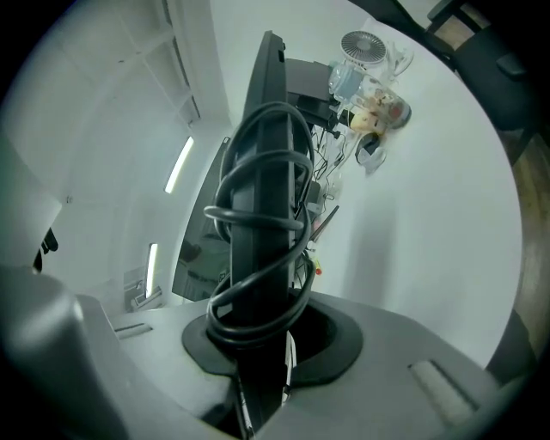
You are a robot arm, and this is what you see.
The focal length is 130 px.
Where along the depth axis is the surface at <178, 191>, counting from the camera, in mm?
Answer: about 2629 mm
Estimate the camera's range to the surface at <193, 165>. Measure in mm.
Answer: about 2763 mm
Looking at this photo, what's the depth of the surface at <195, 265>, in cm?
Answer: about 38.2 cm
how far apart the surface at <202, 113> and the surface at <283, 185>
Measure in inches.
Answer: about 181.4 in
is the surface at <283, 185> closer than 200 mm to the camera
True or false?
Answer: true
